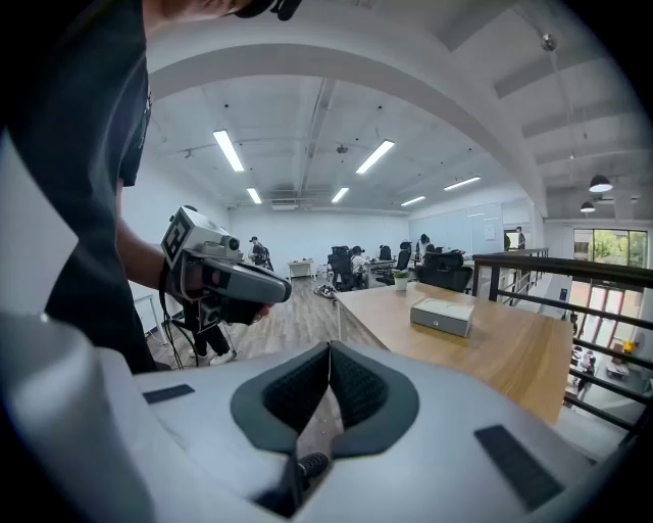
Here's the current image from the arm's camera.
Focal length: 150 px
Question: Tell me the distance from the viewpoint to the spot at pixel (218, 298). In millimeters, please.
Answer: That's 192 mm.

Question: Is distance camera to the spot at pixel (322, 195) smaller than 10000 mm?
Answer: yes

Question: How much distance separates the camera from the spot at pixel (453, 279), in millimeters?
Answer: It's 1158 mm away.

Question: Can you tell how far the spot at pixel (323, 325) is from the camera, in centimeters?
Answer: Roughly 223.4 cm.

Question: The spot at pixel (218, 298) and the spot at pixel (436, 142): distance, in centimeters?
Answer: They're about 500.1 cm apart.

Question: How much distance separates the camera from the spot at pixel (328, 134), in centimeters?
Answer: I'd estimate 282.4 cm.

